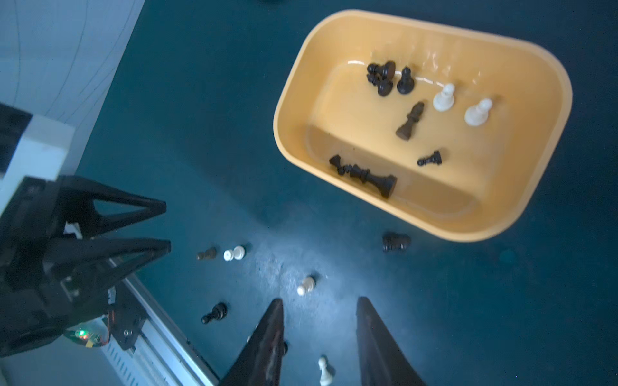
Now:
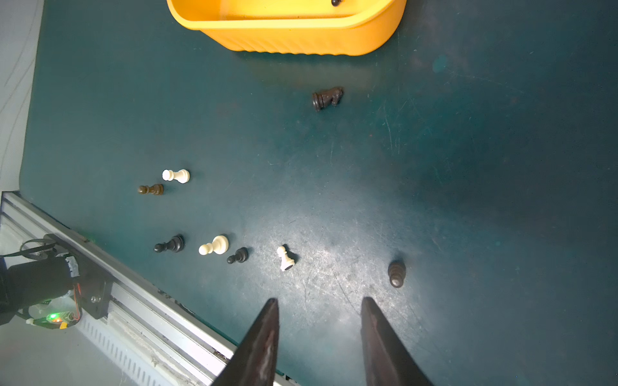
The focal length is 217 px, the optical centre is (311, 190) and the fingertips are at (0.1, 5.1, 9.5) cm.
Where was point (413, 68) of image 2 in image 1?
[481, 249]
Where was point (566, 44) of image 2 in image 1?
out of view
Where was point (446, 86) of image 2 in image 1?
[509, 279]
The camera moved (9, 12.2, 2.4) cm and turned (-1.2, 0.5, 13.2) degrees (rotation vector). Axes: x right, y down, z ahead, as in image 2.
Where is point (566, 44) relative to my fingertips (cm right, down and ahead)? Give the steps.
Same point in image 1: out of view, so can't triangulate
Depth by eye ≈ 17.2 cm
Right of the camera ≈ 20.2 cm
Down from the camera ≈ -10.8 cm
Offset = (right, down, depth) - fingertips = (20.2, -10.8, 17.2) - (0.1, 5.1, 9.5) = (20.1, -15.9, 7.7) cm
Between the fingers? no
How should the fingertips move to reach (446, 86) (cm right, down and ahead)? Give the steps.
Same point in image 1: (509, 279)
Lens distortion: small, but non-square pixels can throw off triangulation
Depth by eye ≈ 20.0 cm
Right of the camera ≈ 12.4 cm
Down from the camera ≈ -8.9 cm
Offset = (right, down, depth) - fingertips = (12.4, -8.9, 20.0) - (0.1, 5.1, 9.5) = (12.3, -14.0, 10.5) cm
Between the fingers? no
